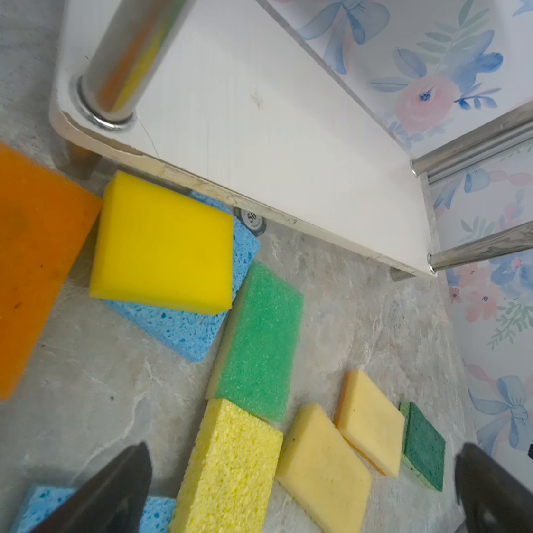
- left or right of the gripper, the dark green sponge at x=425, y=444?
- Right, no doubt.
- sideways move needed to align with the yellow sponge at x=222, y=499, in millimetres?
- It's 51 mm to the left.
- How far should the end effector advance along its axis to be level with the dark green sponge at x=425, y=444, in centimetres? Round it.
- Looks like 24 cm.
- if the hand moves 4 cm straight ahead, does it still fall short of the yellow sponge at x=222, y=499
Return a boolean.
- true
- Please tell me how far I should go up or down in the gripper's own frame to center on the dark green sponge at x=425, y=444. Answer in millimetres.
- Move 312 mm down.
